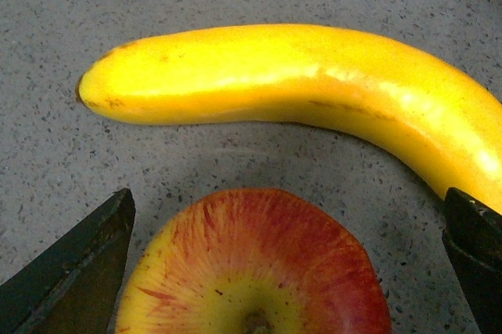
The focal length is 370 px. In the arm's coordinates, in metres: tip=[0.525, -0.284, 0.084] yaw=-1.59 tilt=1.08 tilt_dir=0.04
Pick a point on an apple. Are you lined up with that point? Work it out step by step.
Apple: at (258, 270)
Spot straight below the gripper: (280, 195)
Gap right in the image ≈ -0.006 m
Gap up in the image ≈ -0.021 m
Image right, in the arm's axes = (cos(yaw), sin(yaw)) = (cos(-1.59), sin(-1.59)) = (-0.019, -1.000)
Image up, in the arm's axes = (-sin(yaw), cos(yaw)) = (1.000, -0.019)
Move = gap right × image right + gap up × image up = -0.006 × (-0.019, -1.000) + (-0.021) × (1.000, -0.019) = (-0.021, 0.006) m
Target = tip + move = (0.525, -0.284) + (-0.021, 0.006) = (0.504, -0.278) m
Distance to move = √((-0.021)² + 0.006²) = 0.022 m
Lined up (within 0.02 m)? 0.022 ≥ 0.02, so no
